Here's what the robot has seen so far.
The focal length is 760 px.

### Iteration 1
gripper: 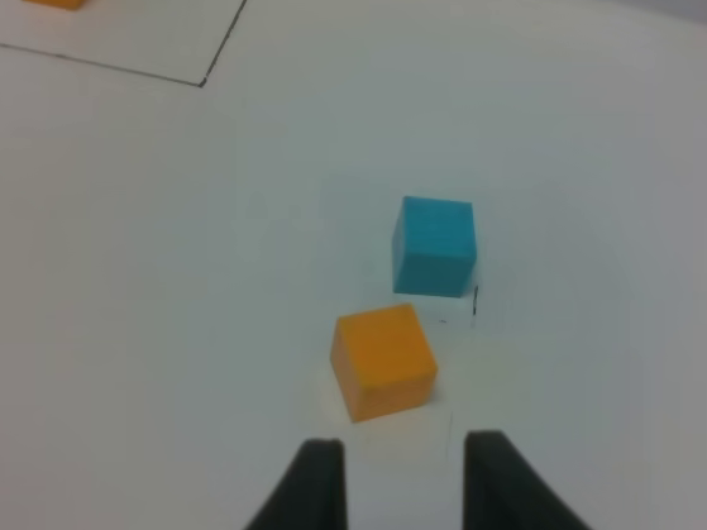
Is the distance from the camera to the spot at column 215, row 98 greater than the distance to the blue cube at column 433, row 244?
yes
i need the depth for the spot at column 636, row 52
24.8 in
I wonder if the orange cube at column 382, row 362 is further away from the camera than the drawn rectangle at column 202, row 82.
no
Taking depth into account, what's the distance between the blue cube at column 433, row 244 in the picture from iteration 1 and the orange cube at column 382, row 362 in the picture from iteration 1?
3.2 in

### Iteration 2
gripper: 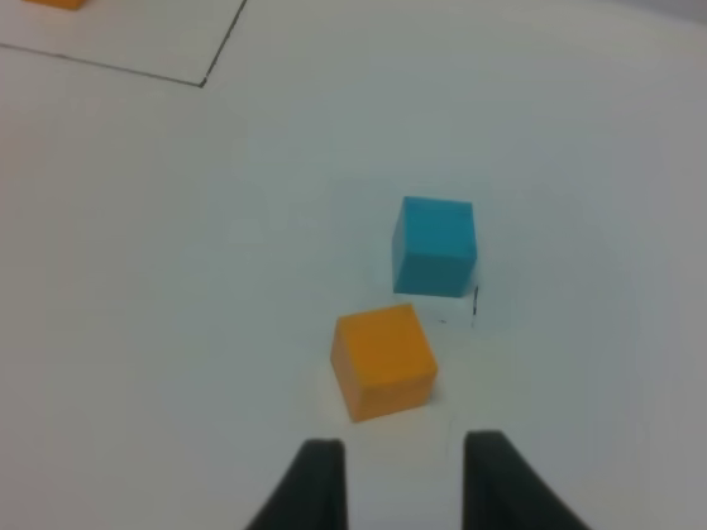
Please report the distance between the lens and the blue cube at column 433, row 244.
16.3 in

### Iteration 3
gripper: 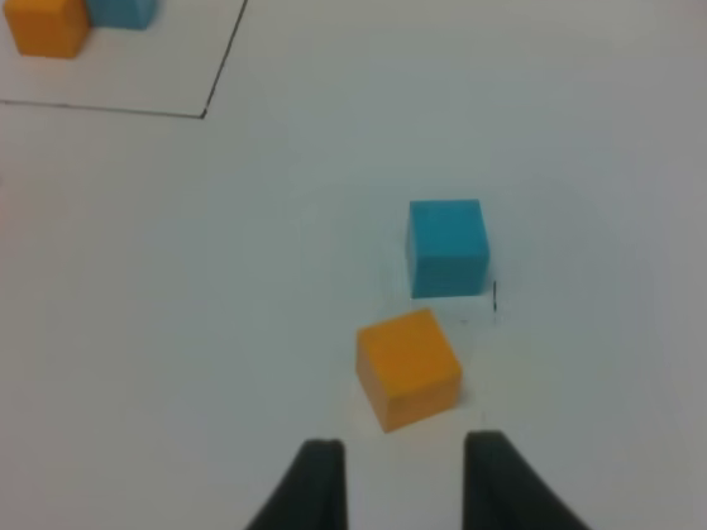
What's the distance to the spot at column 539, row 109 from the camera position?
21.8 in

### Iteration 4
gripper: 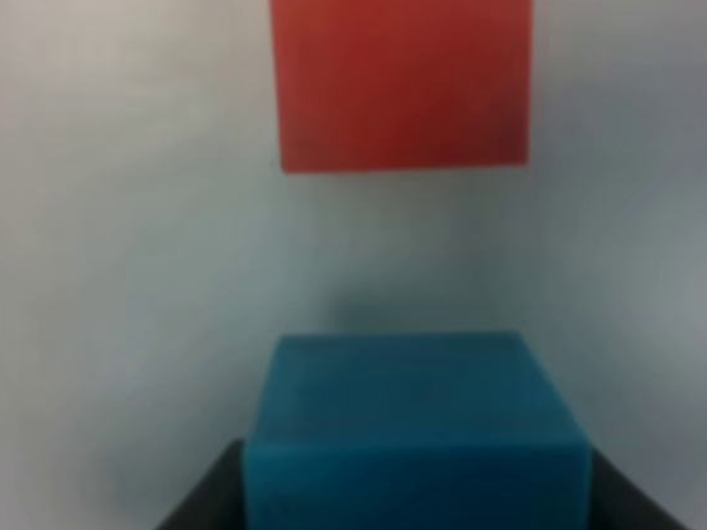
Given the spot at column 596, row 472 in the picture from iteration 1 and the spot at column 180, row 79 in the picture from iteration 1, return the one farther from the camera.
the spot at column 180, row 79 in the picture from iteration 1
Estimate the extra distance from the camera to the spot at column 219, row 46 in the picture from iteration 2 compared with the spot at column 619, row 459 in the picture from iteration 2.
7.2 in
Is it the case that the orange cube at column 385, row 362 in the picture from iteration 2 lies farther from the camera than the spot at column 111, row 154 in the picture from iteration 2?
no
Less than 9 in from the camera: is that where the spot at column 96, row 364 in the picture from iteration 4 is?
yes
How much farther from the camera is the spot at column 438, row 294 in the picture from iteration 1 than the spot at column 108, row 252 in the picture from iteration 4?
11.1 in
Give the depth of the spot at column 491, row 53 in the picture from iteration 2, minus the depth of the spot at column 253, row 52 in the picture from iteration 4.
17.8 in
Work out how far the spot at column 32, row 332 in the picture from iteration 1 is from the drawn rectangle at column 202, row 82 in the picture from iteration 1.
8.9 in
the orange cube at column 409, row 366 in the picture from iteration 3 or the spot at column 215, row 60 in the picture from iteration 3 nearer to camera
the orange cube at column 409, row 366 in the picture from iteration 3
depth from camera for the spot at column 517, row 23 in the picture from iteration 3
24.5 in
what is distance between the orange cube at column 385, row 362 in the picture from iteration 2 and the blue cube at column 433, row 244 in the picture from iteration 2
3.2 in
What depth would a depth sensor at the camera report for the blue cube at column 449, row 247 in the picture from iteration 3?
16.3 in
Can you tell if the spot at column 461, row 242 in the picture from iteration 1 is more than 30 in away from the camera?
no
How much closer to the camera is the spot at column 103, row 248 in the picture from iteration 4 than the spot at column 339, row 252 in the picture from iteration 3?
12.0 in
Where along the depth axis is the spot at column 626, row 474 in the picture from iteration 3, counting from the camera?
14.6 in
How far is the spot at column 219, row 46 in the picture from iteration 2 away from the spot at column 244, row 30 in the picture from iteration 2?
1.1 in
